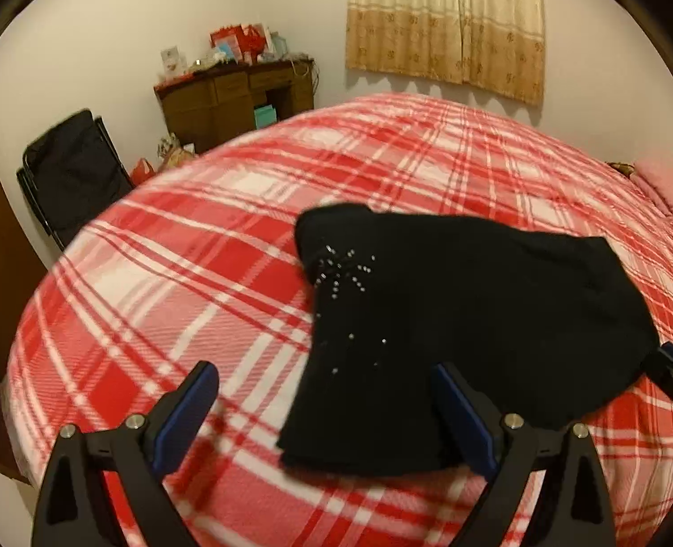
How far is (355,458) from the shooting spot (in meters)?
0.082

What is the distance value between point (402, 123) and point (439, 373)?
0.529 meters

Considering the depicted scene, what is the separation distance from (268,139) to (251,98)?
1451mm

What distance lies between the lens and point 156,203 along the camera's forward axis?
0.242 meters

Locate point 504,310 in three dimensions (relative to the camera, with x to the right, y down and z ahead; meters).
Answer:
(0.086, 0.018, 0.120)

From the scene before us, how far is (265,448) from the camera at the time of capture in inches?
4.02

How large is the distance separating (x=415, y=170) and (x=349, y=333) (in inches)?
11.10

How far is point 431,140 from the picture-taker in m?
0.434

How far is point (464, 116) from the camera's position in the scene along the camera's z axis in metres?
0.707

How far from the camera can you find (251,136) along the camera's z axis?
410mm

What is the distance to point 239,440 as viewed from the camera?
0.102 m

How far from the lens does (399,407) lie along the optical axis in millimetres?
92

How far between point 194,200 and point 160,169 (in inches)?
63.79

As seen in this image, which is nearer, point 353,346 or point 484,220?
point 353,346

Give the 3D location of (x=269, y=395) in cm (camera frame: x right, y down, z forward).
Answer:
(-3.2, 5.8, 11.9)

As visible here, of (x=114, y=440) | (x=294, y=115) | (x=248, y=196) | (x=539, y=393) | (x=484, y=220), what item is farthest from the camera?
(x=294, y=115)

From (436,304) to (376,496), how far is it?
94 millimetres

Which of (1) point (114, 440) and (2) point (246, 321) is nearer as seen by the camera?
(1) point (114, 440)

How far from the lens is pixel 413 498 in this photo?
9.1 centimetres

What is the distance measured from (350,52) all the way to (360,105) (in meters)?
1.601

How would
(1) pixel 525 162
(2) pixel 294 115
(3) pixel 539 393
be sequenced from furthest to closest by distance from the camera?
(2) pixel 294 115, (1) pixel 525 162, (3) pixel 539 393

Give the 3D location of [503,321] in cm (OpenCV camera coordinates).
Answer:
(8.3, 2.3, 11.6)

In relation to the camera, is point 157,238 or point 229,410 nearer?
point 229,410
